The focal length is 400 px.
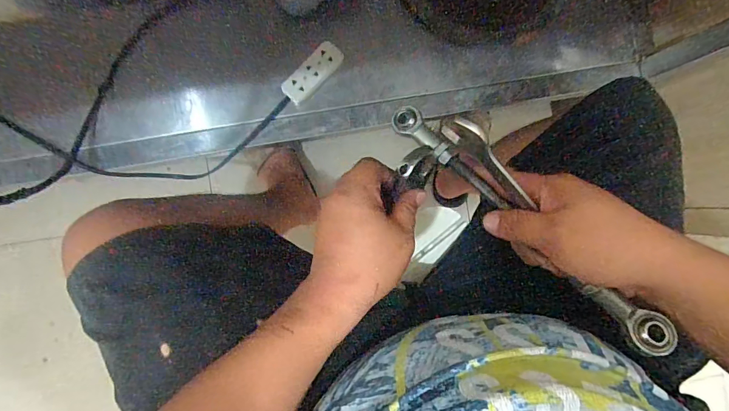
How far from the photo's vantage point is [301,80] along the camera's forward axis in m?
0.637

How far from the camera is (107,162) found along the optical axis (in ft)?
2.132

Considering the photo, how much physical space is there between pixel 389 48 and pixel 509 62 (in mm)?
212

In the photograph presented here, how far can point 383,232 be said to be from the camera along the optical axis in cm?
32.0

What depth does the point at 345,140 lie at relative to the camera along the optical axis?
1.018 m

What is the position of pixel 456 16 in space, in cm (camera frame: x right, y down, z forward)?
(15.4, -31.6, 66.6)

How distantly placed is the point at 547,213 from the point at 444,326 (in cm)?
12.6

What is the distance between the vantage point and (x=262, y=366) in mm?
296

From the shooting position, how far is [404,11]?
2.152 feet

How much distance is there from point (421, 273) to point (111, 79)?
0.578 metres

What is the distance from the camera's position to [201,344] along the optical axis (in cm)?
39.0

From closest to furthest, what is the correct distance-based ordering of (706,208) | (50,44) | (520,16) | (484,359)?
(484,359)
(50,44)
(520,16)
(706,208)

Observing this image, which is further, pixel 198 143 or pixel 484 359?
pixel 198 143

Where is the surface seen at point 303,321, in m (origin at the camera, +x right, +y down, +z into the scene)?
(-0.047, 0.088, 0.303)

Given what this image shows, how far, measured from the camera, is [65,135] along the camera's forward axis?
2.053ft

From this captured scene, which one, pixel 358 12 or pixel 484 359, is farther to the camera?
pixel 358 12

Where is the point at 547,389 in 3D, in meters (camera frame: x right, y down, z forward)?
(0.112, 0.113, 0.245)

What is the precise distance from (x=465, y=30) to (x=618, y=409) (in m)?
0.603

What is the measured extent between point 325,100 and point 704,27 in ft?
2.012

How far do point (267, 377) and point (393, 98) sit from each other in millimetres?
503

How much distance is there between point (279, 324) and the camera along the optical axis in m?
0.308

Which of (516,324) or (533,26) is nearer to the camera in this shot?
(516,324)

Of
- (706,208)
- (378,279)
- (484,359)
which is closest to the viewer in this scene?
(484,359)
